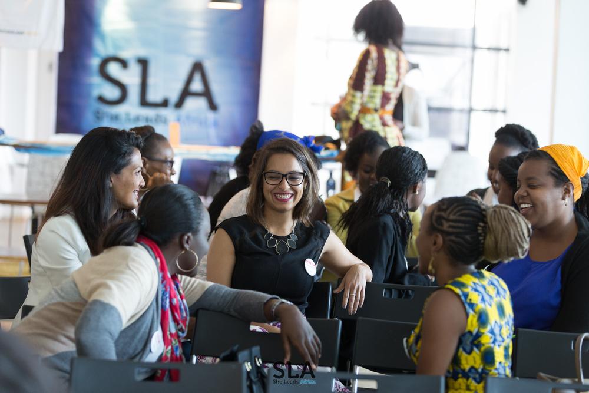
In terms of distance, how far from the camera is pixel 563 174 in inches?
107

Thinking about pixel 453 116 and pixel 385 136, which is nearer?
pixel 385 136

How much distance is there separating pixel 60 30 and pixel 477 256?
5.81 m

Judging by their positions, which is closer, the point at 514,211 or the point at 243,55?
the point at 514,211

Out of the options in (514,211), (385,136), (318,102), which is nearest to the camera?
(514,211)

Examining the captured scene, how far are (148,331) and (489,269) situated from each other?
1.79 metres

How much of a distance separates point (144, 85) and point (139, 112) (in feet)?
1.14

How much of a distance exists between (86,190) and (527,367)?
166 cm

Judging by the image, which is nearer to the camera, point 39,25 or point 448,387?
point 448,387

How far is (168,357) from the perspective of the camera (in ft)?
6.80

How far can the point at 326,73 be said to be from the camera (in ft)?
30.1

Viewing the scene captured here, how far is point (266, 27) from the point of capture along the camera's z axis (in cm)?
934

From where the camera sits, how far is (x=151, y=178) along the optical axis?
12.6 ft

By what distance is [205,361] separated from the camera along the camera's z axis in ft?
8.65

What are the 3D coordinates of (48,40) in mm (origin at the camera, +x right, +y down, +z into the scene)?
(-2356, -1492, 6832)

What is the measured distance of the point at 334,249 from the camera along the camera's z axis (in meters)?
2.97

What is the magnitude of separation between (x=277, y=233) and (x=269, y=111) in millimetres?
6574

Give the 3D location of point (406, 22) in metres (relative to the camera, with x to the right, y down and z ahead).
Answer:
(1.44, -2.23, 9.17)

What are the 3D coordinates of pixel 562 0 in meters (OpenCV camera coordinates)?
(3.22, -2.35, 8.58)

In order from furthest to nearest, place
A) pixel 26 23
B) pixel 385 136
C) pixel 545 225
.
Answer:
pixel 26 23 > pixel 385 136 > pixel 545 225

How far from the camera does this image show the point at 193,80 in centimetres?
938

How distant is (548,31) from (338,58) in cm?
263

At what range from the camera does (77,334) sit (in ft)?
5.59
